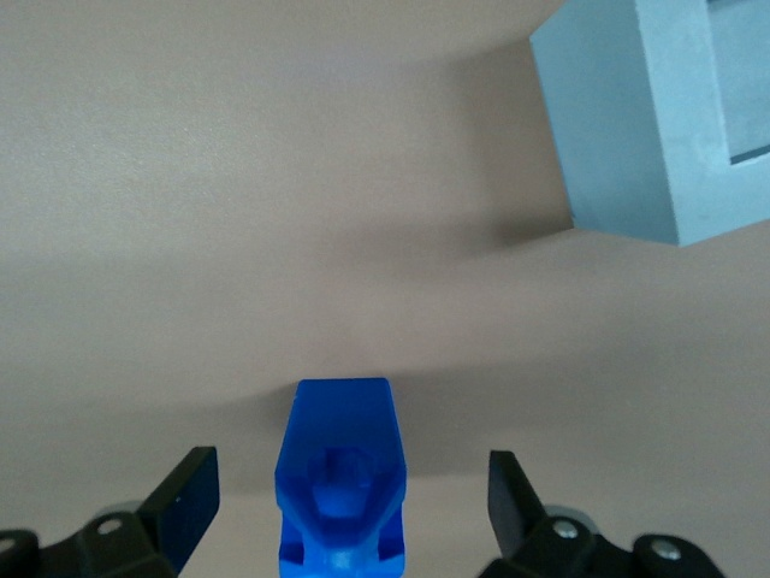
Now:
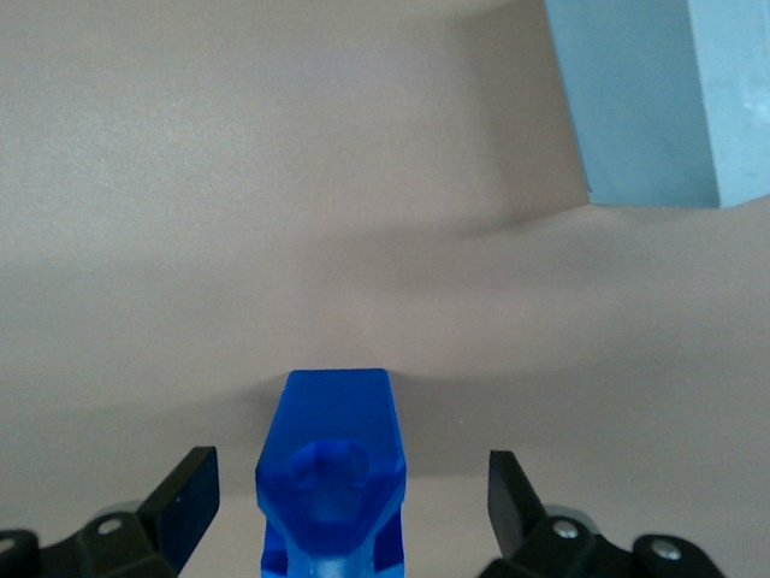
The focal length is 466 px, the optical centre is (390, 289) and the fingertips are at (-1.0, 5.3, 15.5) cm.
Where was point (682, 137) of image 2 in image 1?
[648, 183]
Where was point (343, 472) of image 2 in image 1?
[350, 474]
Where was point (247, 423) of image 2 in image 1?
[247, 423]
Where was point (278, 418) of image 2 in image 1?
[291, 426]
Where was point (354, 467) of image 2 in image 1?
[360, 470]
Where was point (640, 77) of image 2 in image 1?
[613, 128]
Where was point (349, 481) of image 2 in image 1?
[356, 481]
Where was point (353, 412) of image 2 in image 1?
[358, 418]
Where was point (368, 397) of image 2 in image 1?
[372, 406]
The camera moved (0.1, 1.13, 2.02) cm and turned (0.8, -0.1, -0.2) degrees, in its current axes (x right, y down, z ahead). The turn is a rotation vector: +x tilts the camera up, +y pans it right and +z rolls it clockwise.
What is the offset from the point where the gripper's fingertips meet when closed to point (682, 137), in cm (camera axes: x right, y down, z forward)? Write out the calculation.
In image 1: (648, 183)
Lens distortion: small
With the camera's turn undone = (648, 183) rotated by (-0.8, 0.1, 0.2) degrees = (649, 191)
Shift in y = 191 - 137 = 54 px
Pixels from centre = 191 - 289 = -98 px
Depth = (focal length * move down - pixels from centre * move ahead) / shift = (466 * 1.13 - (-98) * 2.02) / 54 = (526.58 - (-197.96)) / 54 = 724.54 / 54 = 13.4 cm
Right of the camera = (x - centre x) * depth / focal length = (682 - 390) * 13.4 / 466 = 8.4 cm
Down from the camera = (y - centre y) * depth / focal length = (137 - 289) * 13.4 / 466 = -4.4 cm
Offset = (right, down, depth) - fingertips = (8.4, -4.4, 13.4) - (-1.0, 5.3, 15.5) = (9.4, -9.7, -2.1) cm
Between the fingers? no
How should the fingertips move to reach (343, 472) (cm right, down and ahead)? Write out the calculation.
In image 1: (350, 474)
Lens distortion: small
With the camera's turn undone = (350, 474) rotated by (-0.8, 0.1, 0.2) degrees = (350, 481)
Shift in y = 481 - 472 = 9 px, too small to triangulate
Estimated depth ~ 14.9 cm
Right of the camera = (x - centre x) * depth / focal length = (343 - 390) * 14.9 / 466 = -1.5 cm
Down from the camera = (y - centre y) * depth / focal length = (472 - 289) * 14.9 / 466 = 5.9 cm
Offset = (right, down, depth) - fingertips = (-1.5, 5.9, 14.9) - (-1.0, 5.3, 15.5) = (-0.5, 0.6, -0.6) cm
Between the fingers? yes
